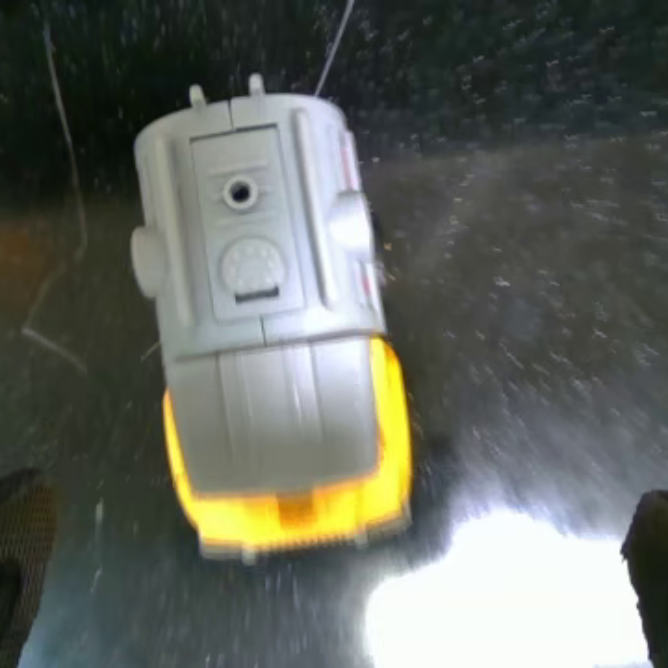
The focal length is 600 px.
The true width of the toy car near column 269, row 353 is five centimetres.
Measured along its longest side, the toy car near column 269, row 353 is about ten centimetres.
